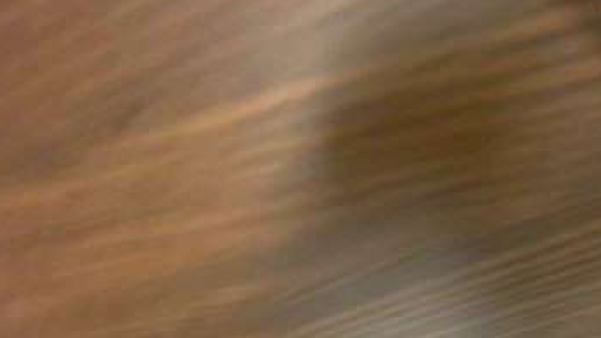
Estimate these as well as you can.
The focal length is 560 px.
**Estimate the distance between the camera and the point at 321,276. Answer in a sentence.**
The z-distance from the camera to the point at 321,276 is 8.6 inches.

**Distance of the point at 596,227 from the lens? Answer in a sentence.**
Judging by eye, the point at 596,227 is 7.6 inches from the camera.

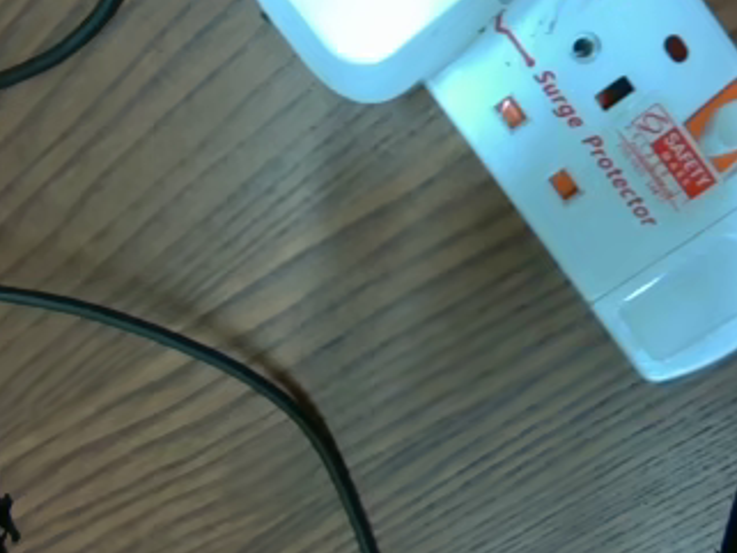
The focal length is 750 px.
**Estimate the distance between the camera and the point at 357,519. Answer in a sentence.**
The z-distance from the camera to the point at 357,519 is 9.6 inches.

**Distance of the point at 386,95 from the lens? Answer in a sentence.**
Judging by eye, the point at 386,95 is 6.5 inches from the camera.

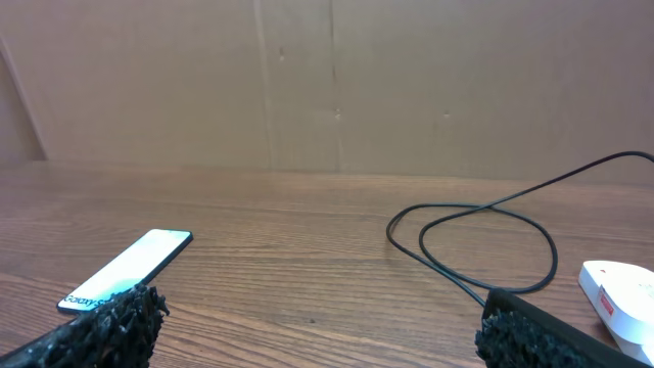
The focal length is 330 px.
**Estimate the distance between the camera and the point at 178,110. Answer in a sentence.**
The z-distance from the camera to the point at 178,110 is 28.3 inches.

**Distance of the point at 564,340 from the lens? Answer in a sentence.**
Judging by eye, the point at 564,340 is 2.5 inches from the camera.

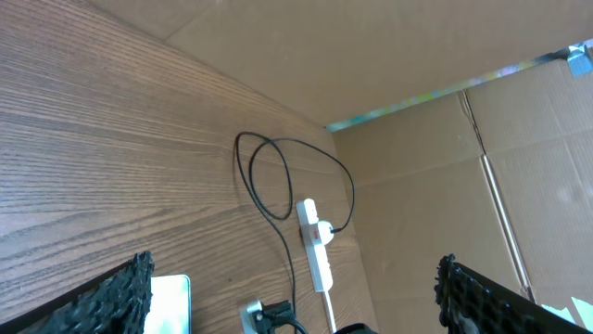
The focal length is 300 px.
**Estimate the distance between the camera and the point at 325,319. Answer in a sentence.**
The z-distance from the camera to the point at 325,319 is 26.3 inches.

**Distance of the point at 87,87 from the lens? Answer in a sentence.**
Judging by eye, the point at 87,87 is 13.1 inches from the camera.

